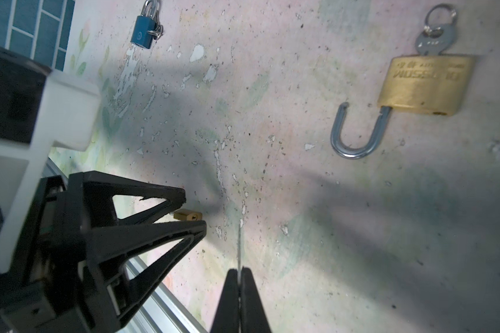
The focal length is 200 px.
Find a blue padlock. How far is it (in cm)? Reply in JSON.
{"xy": [147, 29], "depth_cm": 26.4}
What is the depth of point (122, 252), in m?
0.11
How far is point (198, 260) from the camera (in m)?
0.20
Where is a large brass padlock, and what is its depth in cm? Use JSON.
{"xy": [426, 80], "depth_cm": 10.7}
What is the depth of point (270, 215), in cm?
16.2
